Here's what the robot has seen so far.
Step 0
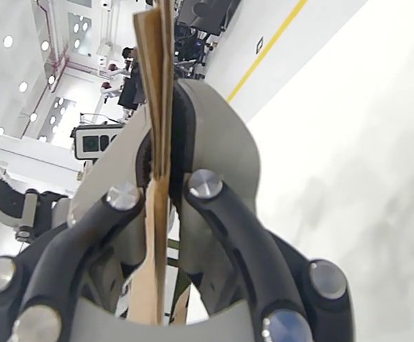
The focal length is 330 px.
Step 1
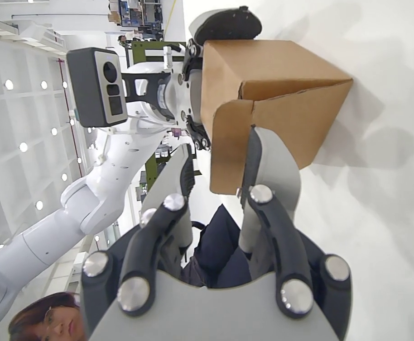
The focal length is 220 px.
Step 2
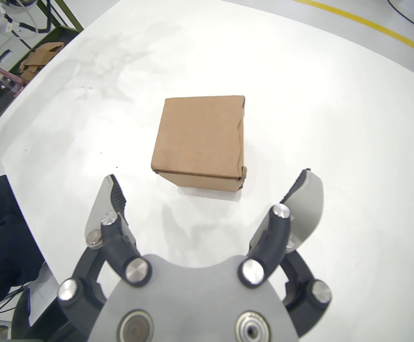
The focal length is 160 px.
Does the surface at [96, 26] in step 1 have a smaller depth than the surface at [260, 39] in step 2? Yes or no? No.
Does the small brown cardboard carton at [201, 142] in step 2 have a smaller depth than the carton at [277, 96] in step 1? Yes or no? No.
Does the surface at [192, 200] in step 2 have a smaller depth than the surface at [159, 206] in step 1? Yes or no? No.
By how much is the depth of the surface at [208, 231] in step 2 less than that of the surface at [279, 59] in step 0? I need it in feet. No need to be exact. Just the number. 6
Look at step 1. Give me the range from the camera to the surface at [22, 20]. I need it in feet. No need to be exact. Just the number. 13
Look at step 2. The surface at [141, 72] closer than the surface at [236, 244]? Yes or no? No.
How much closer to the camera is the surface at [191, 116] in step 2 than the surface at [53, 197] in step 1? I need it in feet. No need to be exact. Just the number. 18
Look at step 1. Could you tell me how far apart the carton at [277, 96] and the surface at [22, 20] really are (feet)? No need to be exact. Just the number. 20
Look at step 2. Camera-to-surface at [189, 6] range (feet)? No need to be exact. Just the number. 1
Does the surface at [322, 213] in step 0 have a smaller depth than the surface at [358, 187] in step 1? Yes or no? No.
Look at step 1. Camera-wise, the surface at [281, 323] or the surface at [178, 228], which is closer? surface at [281, 323]
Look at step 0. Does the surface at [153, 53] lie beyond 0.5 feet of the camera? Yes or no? No.
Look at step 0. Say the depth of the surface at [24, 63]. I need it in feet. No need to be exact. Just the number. 19
